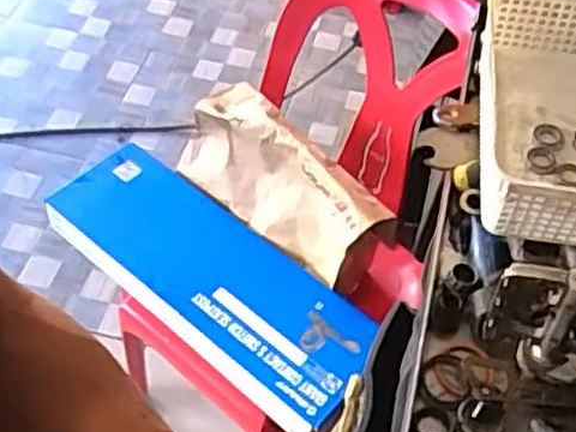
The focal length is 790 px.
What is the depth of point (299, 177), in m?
1.069
